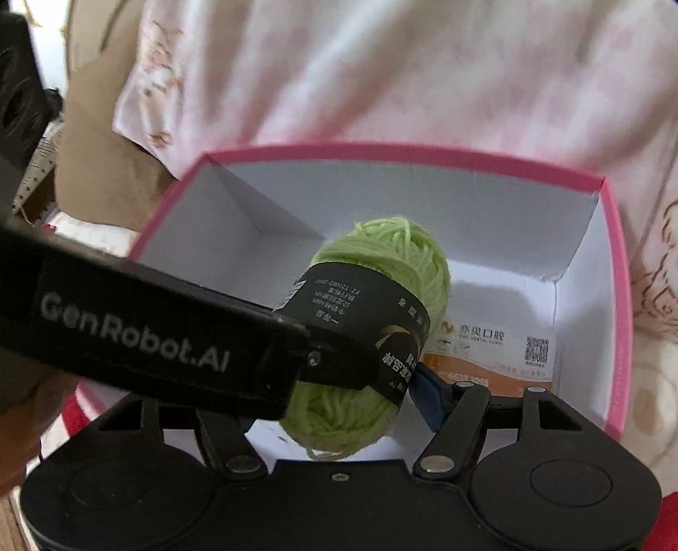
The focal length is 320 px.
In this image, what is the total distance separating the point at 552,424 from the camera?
67mm

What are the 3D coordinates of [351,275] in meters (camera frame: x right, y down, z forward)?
(0.004, 0.000, 0.122)

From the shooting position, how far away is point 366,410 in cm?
11.0

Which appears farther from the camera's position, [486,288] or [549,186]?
[486,288]

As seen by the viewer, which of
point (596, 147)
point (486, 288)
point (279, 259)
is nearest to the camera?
point (596, 147)

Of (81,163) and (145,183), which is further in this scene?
(81,163)

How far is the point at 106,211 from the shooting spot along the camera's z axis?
40.1 centimetres

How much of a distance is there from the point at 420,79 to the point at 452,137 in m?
0.04

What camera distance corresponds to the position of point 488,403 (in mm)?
80

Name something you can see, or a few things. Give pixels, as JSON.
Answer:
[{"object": "box", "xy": [616, 273]}, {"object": "QR code", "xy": [536, 351]}]

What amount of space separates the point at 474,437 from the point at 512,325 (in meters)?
0.17

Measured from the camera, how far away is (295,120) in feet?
0.66

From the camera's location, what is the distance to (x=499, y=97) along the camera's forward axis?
0.13 m

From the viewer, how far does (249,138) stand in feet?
0.76

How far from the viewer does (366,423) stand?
0.362ft

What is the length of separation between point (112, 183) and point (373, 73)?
1.287 ft

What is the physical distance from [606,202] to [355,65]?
0.15 m

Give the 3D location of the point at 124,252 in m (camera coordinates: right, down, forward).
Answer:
(-0.310, -0.038, 0.400)
